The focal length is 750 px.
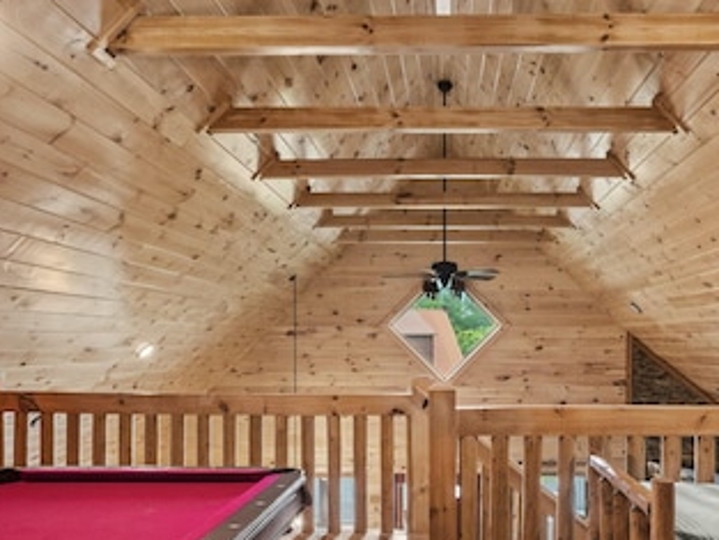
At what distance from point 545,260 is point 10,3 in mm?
6573

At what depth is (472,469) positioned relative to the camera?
3.45 meters

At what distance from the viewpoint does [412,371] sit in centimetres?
835

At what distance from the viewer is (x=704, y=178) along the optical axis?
12.7 feet

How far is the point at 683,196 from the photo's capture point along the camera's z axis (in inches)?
168

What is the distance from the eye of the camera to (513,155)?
18.4 feet

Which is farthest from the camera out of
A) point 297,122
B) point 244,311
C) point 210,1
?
point 244,311

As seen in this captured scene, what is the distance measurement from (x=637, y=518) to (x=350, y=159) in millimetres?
3152

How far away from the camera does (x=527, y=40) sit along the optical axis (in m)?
2.77

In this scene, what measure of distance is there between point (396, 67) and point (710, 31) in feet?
6.99

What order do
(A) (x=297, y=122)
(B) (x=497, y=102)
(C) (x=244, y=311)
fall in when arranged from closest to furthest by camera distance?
(A) (x=297, y=122)
(B) (x=497, y=102)
(C) (x=244, y=311)

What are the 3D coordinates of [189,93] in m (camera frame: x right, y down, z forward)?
(-0.75, -0.78, 3.56)

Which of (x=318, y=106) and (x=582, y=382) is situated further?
(x=582, y=382)

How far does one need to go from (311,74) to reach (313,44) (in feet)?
4.09

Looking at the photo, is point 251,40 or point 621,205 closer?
point 251,40

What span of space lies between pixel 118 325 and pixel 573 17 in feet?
12.2

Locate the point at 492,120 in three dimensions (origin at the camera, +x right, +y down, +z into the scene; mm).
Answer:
(674, -734, 3793)

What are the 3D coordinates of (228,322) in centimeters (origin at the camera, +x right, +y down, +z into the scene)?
(-120, 51, 718)

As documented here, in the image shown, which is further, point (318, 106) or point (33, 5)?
point (318, 106)

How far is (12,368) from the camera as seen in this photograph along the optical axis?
4644 millimetres

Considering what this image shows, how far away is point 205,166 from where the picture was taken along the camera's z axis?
4253 mm

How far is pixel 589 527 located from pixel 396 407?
4.00 ft

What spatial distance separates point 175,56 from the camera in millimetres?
2979
